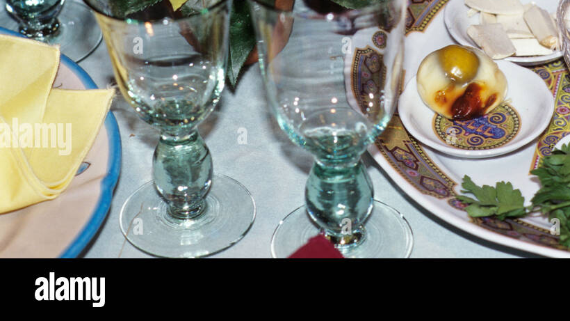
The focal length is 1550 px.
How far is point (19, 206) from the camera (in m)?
0.85
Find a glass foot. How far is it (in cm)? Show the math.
Location: (368, 246)
Opposite edges: (274, 235), (413, 235)
Size in pixels = 413 − 274 = 139 px
Physical size ≈ 7.9 cm
Depth = focal length × physical size / size in pixels = 1550 × 7.9 / 139 = 88.1 cm
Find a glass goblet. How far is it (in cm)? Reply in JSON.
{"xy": [334, 79], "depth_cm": 84.1}
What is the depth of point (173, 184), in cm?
87.4
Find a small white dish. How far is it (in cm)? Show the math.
Location: (489, 127)
Opposite edges: (407, 129), (552, 107)
Size in pixels = √((552 − 407)² + (129 − 107)²) = 147 px
Physical size ≈ 8.8 cm
Depth = focal length × physical size / size in pixels = 1550 × 8.8 / 147 = 92.8 cm
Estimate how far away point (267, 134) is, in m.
0.95
